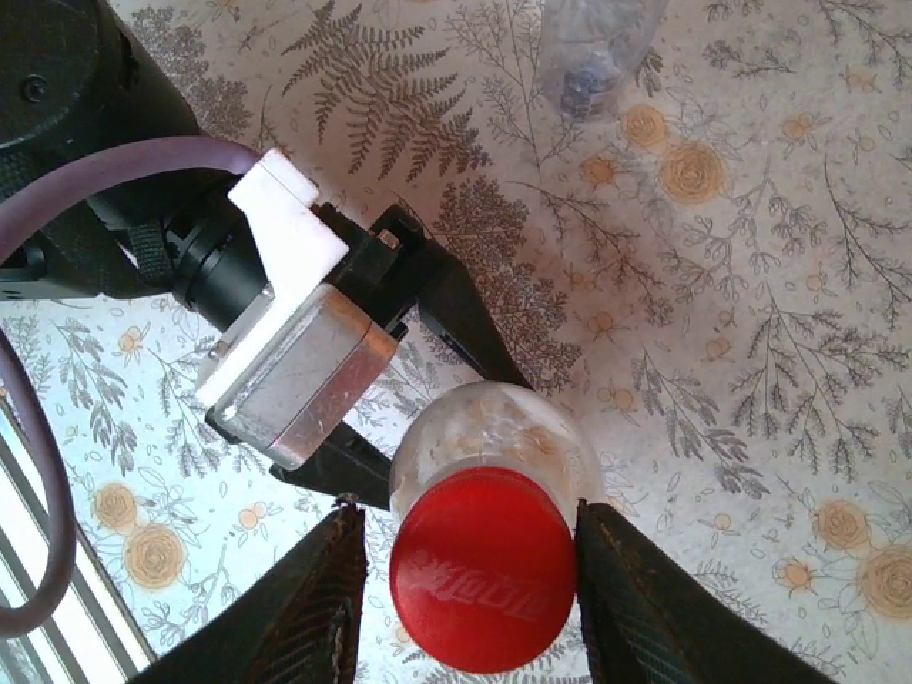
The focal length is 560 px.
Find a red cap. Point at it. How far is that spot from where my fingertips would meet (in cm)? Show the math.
Where the fingertips would meet: pixel (469, 533), depth ≈ 9.6 cm
Red cap: pixel (482, 573), depth ≈ 8.7 cm
Forward = object depth − fingertip depth = 8.7 − 9.6 = -0.9 cm
Right of the fingertips ≈ 0.2 cm
Down from the fingertips ≈ 0.3 cm
Distance = √(forward² + right² + down²) = √((-0.9)² + 0.2² + 0.3²) = 1.0 cm
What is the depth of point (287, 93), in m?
0.360
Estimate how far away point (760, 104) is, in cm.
33.3
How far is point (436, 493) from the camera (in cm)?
9.0
